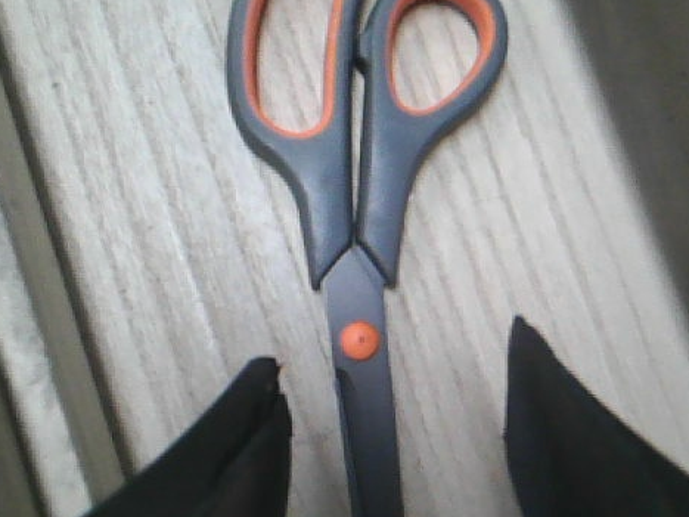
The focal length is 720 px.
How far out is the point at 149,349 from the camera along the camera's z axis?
18.4 centimetres

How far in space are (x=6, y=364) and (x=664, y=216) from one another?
0.575ft

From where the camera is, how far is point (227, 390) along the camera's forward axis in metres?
0.103

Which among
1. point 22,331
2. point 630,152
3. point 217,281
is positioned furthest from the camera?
point 630,152

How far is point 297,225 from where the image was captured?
0.197 metres

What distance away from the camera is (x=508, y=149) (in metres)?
0.209

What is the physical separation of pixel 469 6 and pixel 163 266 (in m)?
0.112

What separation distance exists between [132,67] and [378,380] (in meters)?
0.105

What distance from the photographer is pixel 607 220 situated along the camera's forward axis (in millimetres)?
209

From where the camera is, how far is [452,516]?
192 millimetres

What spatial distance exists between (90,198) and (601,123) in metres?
0.146

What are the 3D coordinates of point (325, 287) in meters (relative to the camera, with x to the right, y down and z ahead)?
(-0.005, 0.007, 0.191)

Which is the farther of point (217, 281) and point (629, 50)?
point (629, 50)

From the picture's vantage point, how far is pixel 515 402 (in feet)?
0.360

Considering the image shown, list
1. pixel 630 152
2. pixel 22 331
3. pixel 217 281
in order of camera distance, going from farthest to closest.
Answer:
pixel 630 152
pixel 217 281
pixel 22 331

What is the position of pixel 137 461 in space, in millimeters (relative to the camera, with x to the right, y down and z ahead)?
(-48, 47, 179)

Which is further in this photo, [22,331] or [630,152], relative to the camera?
[630,152]

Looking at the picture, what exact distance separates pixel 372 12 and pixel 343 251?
0.225ft

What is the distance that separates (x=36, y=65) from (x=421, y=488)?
0.481 ft

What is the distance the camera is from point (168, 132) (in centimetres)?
19.5

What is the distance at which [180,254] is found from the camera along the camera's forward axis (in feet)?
0.623

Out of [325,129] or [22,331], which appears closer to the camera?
[22,331]

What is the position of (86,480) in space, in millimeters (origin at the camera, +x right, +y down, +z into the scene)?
(-47, 40, 140)
